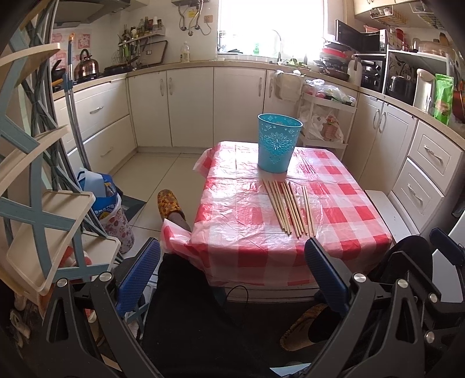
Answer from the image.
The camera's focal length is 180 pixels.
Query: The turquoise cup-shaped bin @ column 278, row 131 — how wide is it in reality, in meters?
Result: approximately 0.111 meters
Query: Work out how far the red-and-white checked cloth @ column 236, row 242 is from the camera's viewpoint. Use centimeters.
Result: approximately 32.8 centimeters
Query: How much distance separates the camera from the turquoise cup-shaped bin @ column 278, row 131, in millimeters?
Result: approximately 455 millimeters
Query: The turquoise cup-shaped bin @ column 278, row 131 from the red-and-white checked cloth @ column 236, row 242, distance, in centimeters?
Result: approximately 30.8 centimeters
